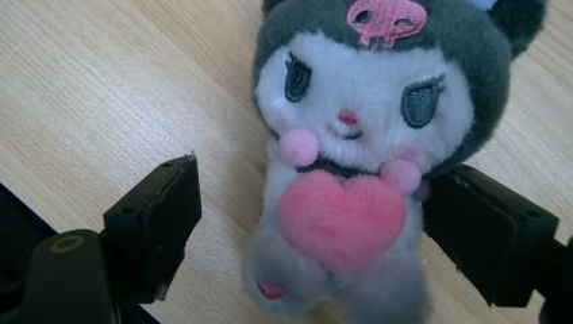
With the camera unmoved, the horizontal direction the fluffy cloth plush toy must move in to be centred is left.
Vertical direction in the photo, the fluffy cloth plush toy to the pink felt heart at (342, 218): down.
